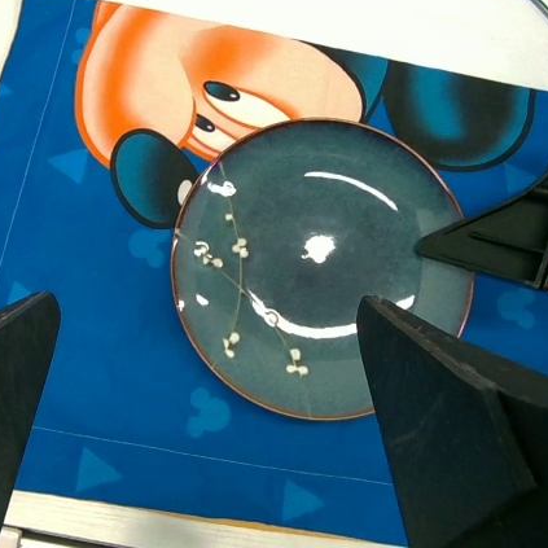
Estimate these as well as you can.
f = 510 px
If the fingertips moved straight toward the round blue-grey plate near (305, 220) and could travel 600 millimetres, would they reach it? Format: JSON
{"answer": true}

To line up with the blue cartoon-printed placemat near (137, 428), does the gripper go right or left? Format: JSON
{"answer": "left"}

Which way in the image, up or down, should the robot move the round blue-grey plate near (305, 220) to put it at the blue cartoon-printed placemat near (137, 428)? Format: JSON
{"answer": "down"}

